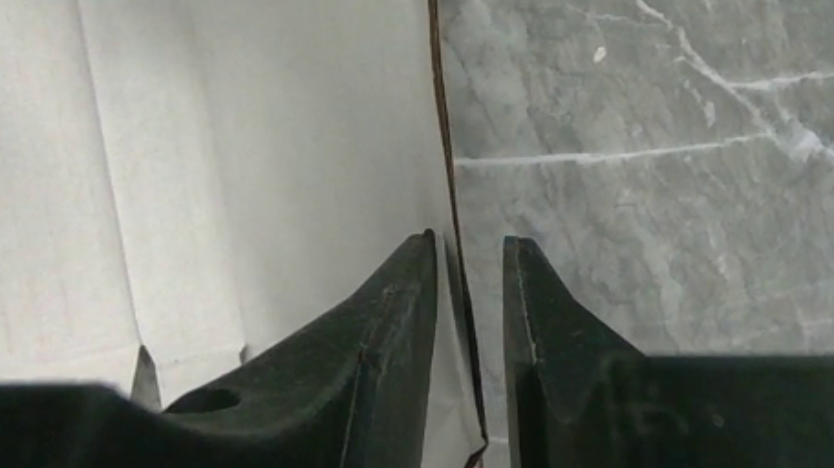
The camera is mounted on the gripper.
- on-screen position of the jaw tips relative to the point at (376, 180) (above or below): below
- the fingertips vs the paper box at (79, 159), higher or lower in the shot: lower
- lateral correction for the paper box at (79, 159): left
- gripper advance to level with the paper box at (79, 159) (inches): 1.5
